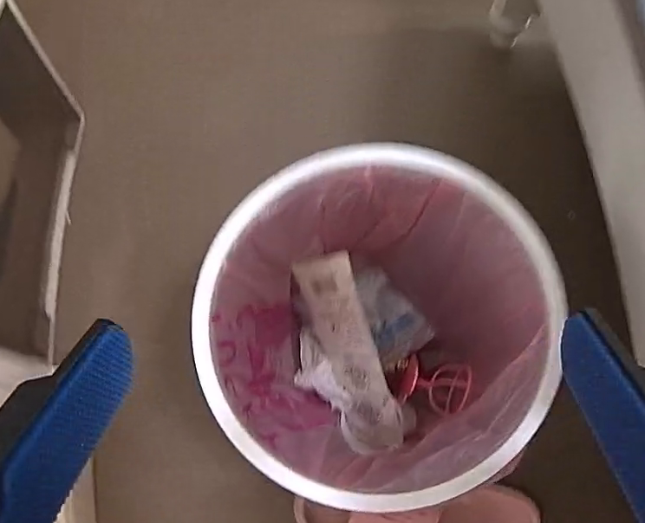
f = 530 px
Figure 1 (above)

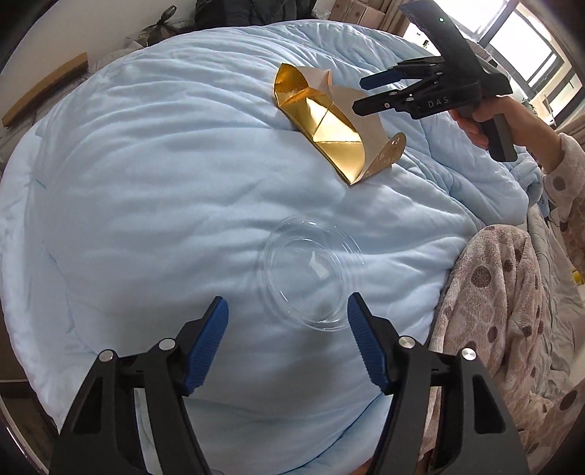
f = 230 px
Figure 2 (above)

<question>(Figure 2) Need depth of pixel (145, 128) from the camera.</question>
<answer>13.0 cm from the camera.</answer>
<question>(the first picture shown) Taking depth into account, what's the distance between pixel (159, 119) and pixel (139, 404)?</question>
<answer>Just about 39.9 cm.</answer>
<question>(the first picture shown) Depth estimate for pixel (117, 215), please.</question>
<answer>Its depth is about 68.8 cm.</answer>
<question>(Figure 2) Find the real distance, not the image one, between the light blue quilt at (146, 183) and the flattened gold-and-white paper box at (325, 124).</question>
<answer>About 15.1 cm, straight-line.</answer>
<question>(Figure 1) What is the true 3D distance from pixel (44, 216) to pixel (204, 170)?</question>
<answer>My estimate is 23.8 cm.</answer>
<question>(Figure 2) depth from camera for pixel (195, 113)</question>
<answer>It's 14.5 cm away.</answer>
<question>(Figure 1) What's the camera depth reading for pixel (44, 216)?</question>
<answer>66.8 cm, roughly.</answer>
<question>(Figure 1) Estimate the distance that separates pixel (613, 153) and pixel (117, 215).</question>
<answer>I get 60.3 cm.</answer>
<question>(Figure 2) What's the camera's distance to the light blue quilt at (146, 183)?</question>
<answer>I'd say 12.1 cm.</answer>
